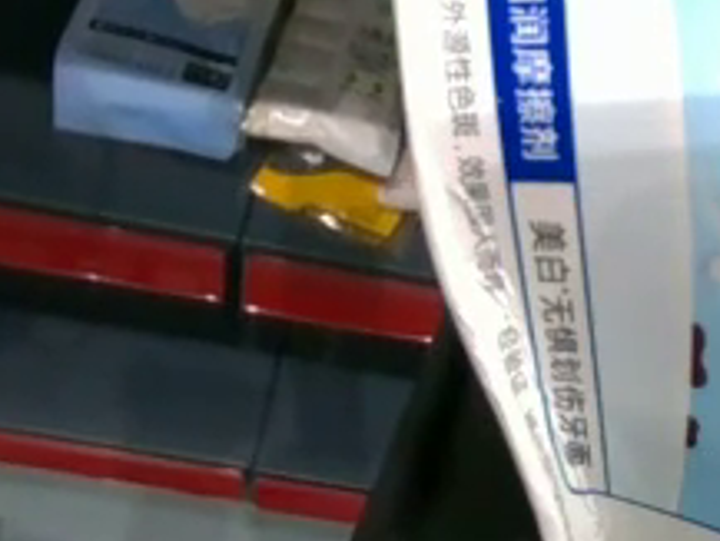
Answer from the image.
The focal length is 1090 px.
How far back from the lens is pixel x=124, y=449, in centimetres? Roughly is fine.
111
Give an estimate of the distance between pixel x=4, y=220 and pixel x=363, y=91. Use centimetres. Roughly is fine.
25
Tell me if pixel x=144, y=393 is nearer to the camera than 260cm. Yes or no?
yes
